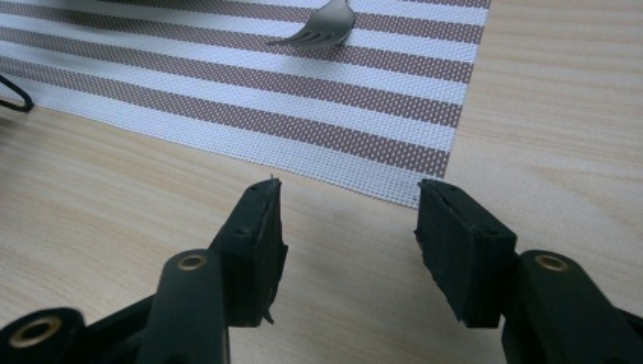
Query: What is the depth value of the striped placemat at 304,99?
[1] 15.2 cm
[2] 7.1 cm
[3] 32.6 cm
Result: [1] 15.2 cm
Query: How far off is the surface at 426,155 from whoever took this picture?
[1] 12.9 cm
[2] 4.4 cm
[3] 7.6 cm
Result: [1] 12.9 cm
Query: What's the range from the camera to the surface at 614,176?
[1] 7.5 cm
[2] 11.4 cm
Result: [2] 11.4 cm
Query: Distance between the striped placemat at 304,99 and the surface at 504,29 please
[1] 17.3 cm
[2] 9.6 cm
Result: [2] 9.6 cm
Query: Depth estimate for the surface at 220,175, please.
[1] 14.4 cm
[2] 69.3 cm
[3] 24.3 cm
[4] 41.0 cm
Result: [1] 14.4 cm
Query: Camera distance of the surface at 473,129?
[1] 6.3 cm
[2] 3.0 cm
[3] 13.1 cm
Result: [3] 13.1 cm
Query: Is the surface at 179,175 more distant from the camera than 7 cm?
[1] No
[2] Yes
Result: [2] Yes
